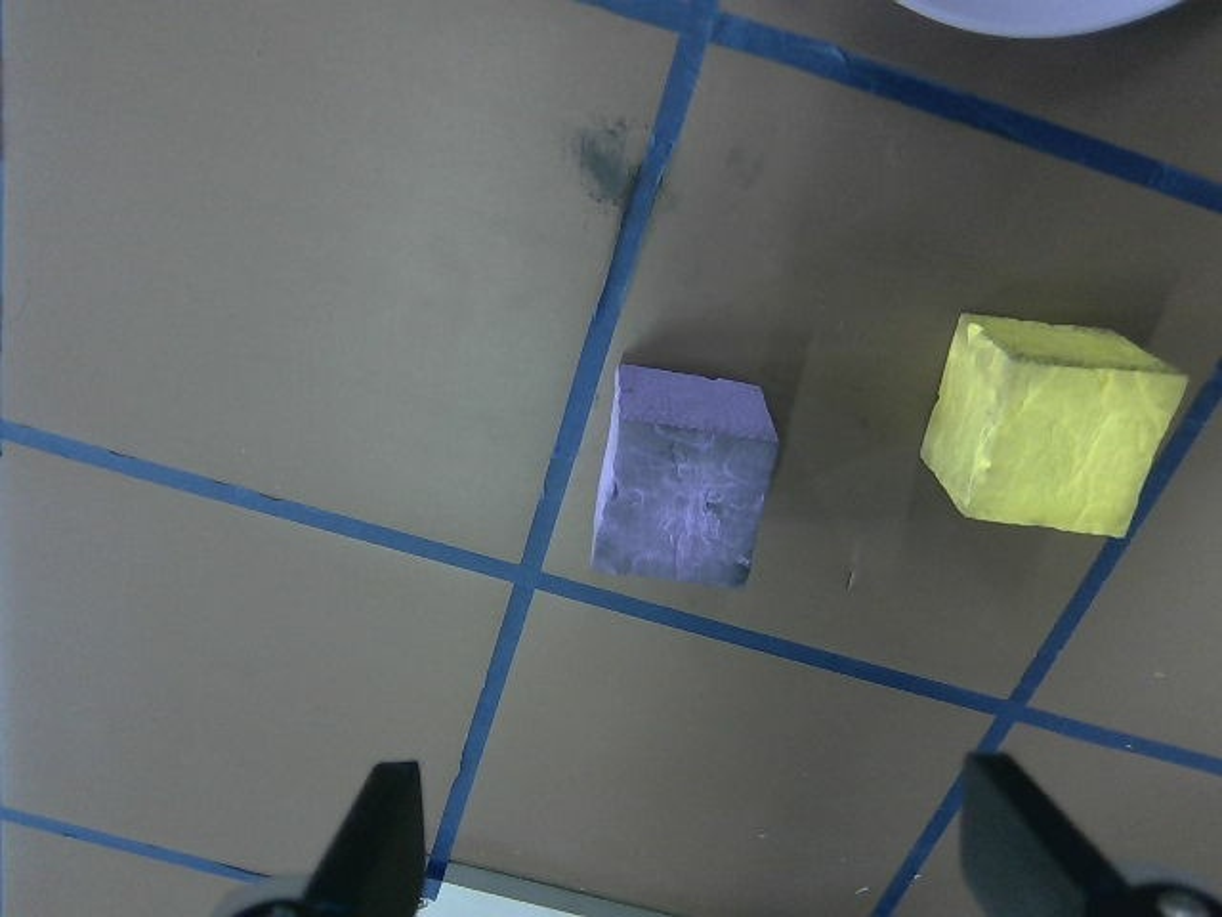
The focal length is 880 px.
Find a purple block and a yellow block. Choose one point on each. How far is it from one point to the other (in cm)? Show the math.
Purple block: at (686, 478), depth ~ 31.4 cm
Yellow block: at (1053, 425), depth ~ 30.0 cm
Difference in the image plane ~ 12.5 cm
Depth difference = 31.4 - 30.0 = 1.4 cm
Straight-line distance = sqrt(difference in the image plane**2 + depth difference**2) = sqrt(12.5**2 + 1.4**2) = 12.6 cm
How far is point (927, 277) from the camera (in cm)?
33.9
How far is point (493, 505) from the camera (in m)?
0.386
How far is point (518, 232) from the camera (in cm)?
33.7
